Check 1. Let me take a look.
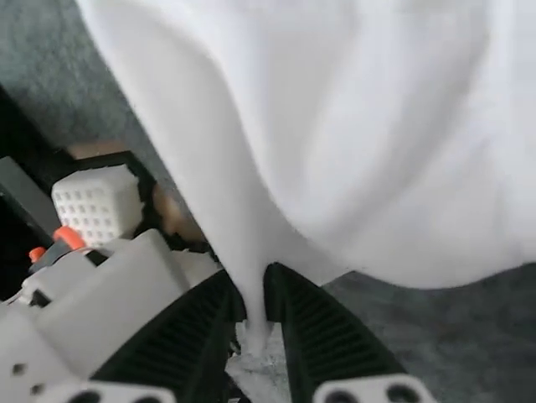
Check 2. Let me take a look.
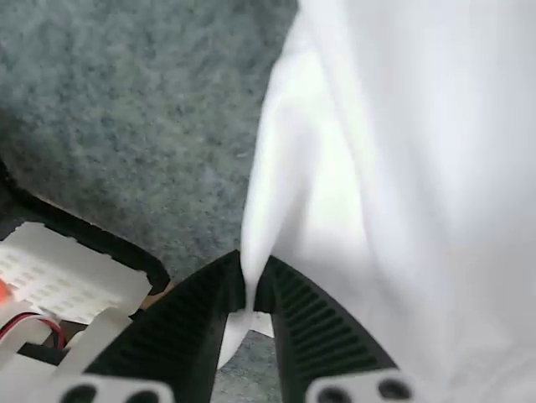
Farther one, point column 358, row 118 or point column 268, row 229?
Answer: point column 268, row 229
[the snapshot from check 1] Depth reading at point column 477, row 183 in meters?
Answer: 0.095
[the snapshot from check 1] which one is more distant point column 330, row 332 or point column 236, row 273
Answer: point column 236, row 273
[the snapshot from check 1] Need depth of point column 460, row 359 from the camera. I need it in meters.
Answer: 0.130
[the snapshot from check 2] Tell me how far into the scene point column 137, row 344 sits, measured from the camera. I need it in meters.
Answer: 0.086
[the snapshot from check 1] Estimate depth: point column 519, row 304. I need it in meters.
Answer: 0.107
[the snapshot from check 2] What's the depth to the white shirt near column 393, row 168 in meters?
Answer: 0.096
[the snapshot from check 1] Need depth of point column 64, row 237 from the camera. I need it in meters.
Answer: 0.204
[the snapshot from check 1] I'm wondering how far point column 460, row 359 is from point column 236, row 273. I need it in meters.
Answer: 0.082
